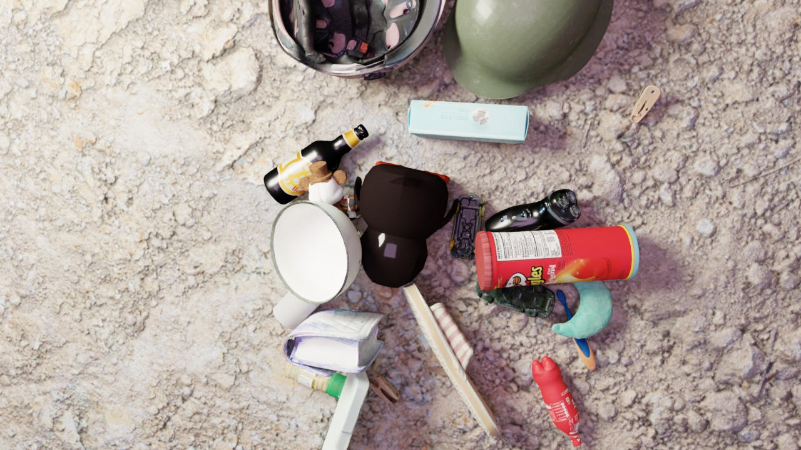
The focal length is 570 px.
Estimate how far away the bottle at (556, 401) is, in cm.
87.9
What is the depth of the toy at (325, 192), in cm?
89.6
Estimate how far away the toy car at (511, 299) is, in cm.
87.8
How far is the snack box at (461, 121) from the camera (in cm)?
85.7
